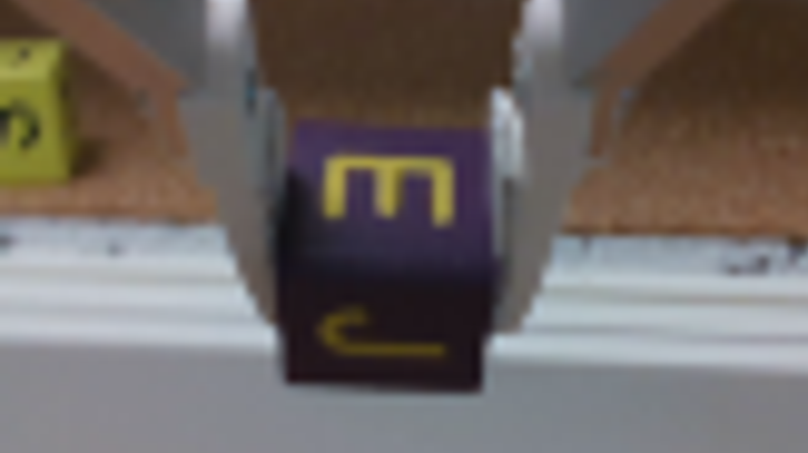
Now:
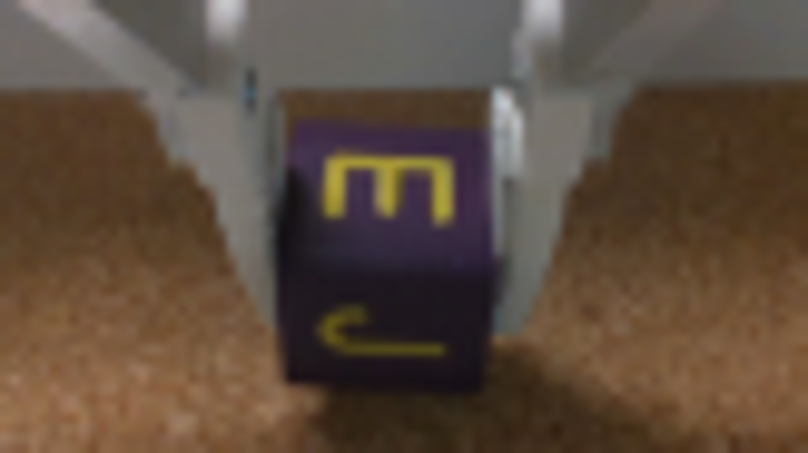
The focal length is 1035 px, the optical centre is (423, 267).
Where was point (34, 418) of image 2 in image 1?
[145, 194]
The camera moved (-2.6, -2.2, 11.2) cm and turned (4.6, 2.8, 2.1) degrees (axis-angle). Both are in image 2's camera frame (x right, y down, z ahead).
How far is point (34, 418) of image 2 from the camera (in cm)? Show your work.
Same point in image 1: (145, 194)
Lens distortion: small
Corrected for the turn = (145, 194) rotated by (-4.6, -2.8, -2.1) degrees = (90, 288)
Parallax in y = 288 − 418 = -130 px
Pixels from centre = 288 − 267 = 21 px
Depth = (focal length × move down − pixels from centre × move ahead) ÷ parallax = (1035 × (-2.2) − 21 × 11.2) ÷ (-130) = (-2277 − 235.2) ÷ (-130) = -2512.2 ÷ (-130) = 19.3 cm
